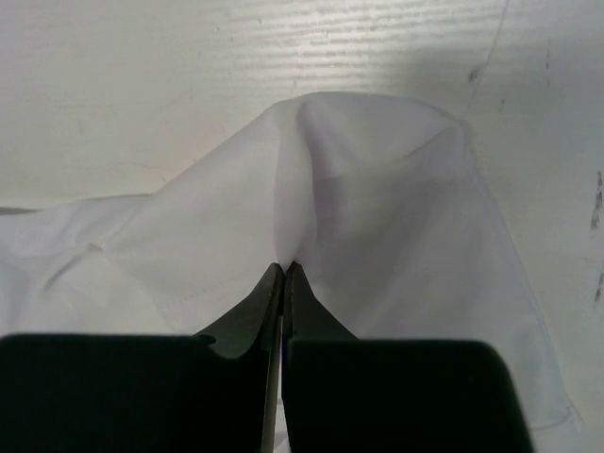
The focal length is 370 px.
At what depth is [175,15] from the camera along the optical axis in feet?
0.497

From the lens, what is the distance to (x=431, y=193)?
0.499 ft

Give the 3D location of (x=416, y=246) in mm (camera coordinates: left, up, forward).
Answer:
(-50, -6, 162)

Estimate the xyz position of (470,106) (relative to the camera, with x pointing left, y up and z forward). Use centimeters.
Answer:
(-6.3, 4.7, 13.7)

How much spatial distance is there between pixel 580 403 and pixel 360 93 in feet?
0.571

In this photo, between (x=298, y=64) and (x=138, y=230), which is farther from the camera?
(x=138, y=230)

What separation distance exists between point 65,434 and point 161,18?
0.168m

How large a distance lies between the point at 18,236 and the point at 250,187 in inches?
6.09

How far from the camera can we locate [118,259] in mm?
203

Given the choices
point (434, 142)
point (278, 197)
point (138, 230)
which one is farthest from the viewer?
point (138, 230)

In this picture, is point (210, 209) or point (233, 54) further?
point (210, 209)

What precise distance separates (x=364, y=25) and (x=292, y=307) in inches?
4.20

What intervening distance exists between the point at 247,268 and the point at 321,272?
0.125 feet

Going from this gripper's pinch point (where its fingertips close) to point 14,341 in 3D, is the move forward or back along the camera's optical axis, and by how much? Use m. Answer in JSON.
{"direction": "back", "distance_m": 0.116}

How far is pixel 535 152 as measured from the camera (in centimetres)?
13.7

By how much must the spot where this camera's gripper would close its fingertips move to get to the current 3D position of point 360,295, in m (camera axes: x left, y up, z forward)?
(-0.034, -0.014, 0.028)

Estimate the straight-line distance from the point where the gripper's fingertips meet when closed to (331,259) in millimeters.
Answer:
31

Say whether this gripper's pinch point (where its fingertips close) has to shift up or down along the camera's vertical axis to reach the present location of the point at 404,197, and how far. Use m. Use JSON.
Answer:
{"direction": "up", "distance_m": 0.031}

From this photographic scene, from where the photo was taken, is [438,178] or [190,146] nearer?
[438,178]

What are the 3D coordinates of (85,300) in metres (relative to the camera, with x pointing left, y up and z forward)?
(0.134, -0.042, 0.227)

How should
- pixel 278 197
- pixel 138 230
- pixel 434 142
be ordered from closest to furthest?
1. pixel 434 142
2. pixel 278 197
3. pixel 138 230

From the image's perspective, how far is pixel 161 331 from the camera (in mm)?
220

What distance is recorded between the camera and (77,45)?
0.167m

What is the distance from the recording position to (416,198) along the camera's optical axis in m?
0.154

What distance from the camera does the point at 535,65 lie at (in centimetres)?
12.7

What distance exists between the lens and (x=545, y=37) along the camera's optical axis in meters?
0.124

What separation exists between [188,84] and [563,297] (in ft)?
0.609
